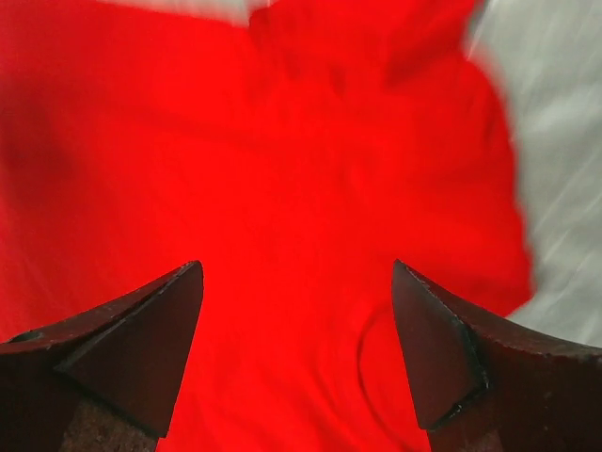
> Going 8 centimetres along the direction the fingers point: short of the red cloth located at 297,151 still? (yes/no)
Yes
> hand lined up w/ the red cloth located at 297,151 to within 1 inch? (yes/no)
No
